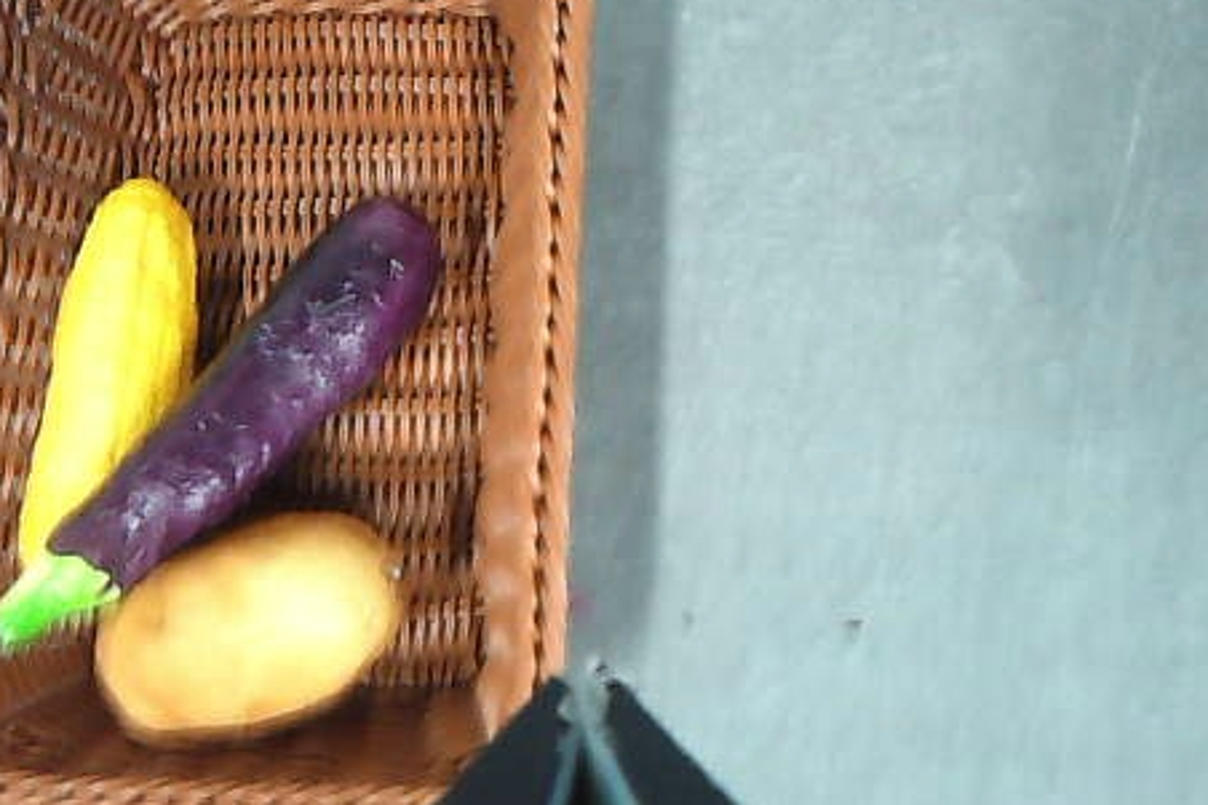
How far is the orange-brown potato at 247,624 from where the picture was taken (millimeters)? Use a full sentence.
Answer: Looking through the camera, the orange-brown potato at 247,624 is about 328 millimeters away.
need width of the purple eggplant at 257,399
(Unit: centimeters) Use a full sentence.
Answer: In reality, the purple eggplant at 257,399 is 3.1 centimeters wide.
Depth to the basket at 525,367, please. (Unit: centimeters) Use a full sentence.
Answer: In camera coordinates, the basket at 525,367 has a depth of 34.2 centimeters.
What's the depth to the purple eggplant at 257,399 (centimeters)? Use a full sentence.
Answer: The estimated depth of the purple eggplant at 257,399 from the camera is 34.4 centimeters.
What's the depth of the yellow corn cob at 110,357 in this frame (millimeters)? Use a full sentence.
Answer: Seen from the camera, the yellow corn cob at 110,357 lies at a depth of 358 millimeters.
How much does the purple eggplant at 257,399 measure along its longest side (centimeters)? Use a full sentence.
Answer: The estimate for the length of the purple eggplant at 257,399 is 15.1 centimeters.
